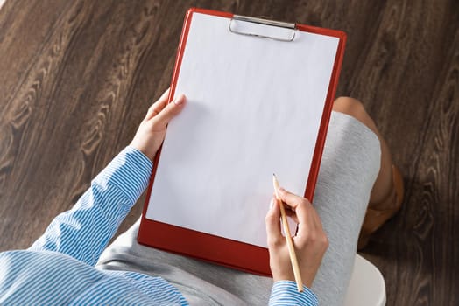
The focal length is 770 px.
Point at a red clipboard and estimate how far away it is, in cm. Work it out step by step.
Location: (211, 241)
Opposite edges: (195, 257), (308, 26)
Apparent size = sqrt((308 - 195)^2 + (257 - 26)^2) = 257 px
Actual size: about 37.2 cm
Depth = focal length * actual size / apparent size = 770 * 37.2 / 257 = 111.5 cm
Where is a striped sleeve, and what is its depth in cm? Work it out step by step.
Location: (99, 209)
Opposite edges: (60, 252), (145, 156)
Apparent size = sqrt((145 - 60)^2 + (252 - 156)^2) = 128 px
Actual size: about 18.2 cm
Depth = focal length * actual size / apparent size = 770 * 18.2 / 128 = 109.5 cm
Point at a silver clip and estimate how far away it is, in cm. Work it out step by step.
Location: (264, 24)
Opposite edges: (229, 22), (295, 31)
Apparent size = sqrt((295 - 229)^2 + (31 - 22)^2) = 67 px
Actual size: about 9.4 cm
Depth = focal length * actual size / apparent size = 770 * 9.4 / 67 = 108.0 cm
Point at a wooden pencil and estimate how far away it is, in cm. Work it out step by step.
Location: (288, 238)
Opposite edges: (273, 174), (301, 291)
Apparent size = sqrt((301 - 273)^2 + (291 - 174)^2) = 120 px
Actual size: about 15.6 cm
Depth = focal length * actual size / apparent size = 770 * 15.6 / 120 = 100.1 cm
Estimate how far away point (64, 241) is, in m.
1.046
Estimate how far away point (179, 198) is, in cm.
111.2
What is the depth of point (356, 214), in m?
1.188
